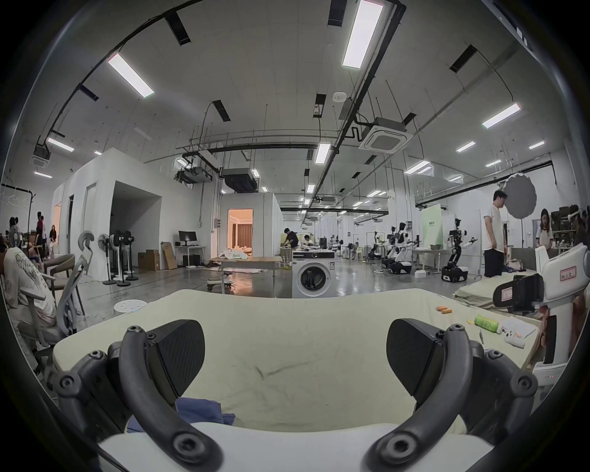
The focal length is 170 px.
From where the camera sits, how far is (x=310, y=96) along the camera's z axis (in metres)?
4.270

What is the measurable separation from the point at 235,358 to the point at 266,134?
24.022 feet

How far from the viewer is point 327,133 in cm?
609.1

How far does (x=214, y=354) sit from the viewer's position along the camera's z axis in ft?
1.591

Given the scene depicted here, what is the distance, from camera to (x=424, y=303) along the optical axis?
89.1 centimetres

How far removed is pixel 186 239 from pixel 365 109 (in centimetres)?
757.6

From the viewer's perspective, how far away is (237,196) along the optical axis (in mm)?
7338

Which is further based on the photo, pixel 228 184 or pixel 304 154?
pixel 304 154

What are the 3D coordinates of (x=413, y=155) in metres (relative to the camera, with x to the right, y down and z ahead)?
(5.966, -4.057, 6.879)

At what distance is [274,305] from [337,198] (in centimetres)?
921.1

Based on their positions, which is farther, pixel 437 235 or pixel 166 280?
pixel 437 235

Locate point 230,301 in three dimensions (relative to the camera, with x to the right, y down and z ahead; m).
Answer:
(-0.439, 0.437, 1.066)

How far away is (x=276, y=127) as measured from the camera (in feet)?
19.309

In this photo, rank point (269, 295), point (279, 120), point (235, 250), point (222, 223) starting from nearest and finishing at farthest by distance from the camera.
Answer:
1. point (235, 250)
2. point (269, 295)
3. point (279, 120)
4. point (222, 223)

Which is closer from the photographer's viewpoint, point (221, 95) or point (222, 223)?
point (221, 95)

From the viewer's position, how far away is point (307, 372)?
0.435 m

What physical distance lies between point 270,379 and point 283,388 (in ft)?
0.174

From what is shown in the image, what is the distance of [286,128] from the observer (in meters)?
5.945

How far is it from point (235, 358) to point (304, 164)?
9.546 metres

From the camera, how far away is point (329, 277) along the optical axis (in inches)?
92.31

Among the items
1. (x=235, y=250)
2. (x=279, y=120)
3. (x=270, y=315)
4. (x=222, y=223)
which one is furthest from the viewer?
(x=222, y=223)

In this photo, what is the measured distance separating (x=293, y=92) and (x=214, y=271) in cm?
609.9

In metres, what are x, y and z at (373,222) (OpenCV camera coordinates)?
(4.263, -0.776, 8.873)
